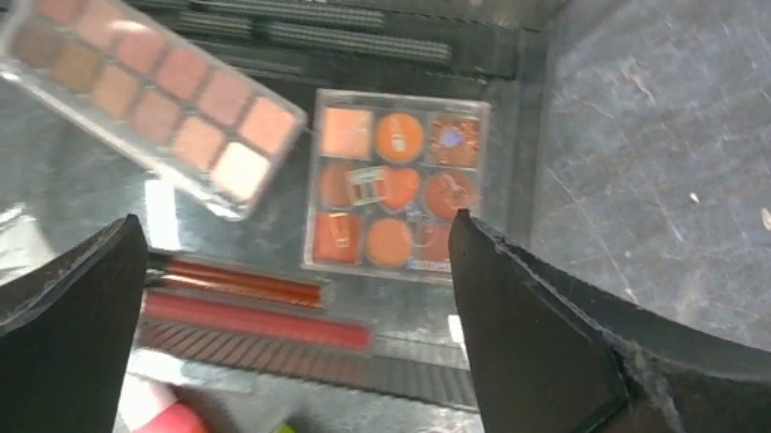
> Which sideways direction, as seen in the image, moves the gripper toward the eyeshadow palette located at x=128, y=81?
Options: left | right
left
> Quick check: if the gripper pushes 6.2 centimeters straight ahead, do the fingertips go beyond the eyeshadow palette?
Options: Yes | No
No
